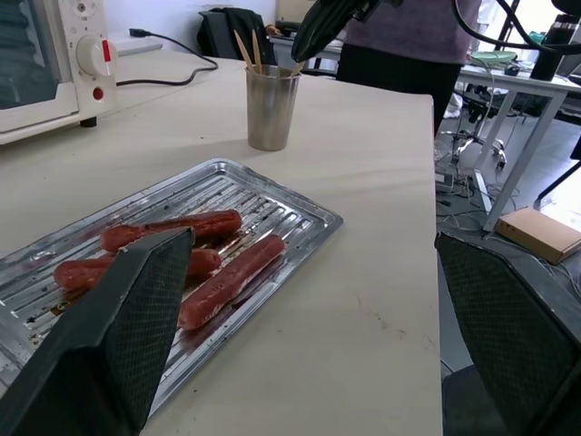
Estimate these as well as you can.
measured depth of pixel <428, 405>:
6.9 inches
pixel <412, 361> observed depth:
7.7 inches
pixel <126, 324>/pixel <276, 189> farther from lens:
pixel <276, 189>
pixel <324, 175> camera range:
14.9 inches
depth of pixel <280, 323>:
8.0 inches
